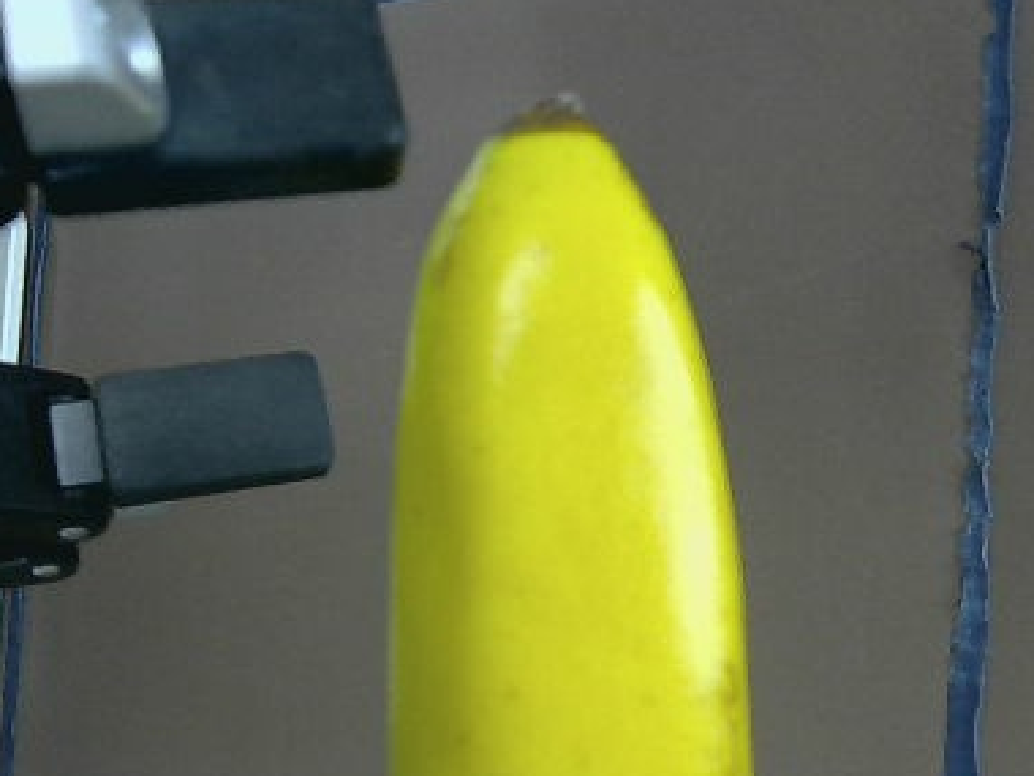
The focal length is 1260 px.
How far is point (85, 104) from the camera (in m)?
0.15
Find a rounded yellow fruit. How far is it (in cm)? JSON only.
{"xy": [567, 638], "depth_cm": 11.8}
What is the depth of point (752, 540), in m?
0.39
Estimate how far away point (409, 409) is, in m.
0.13
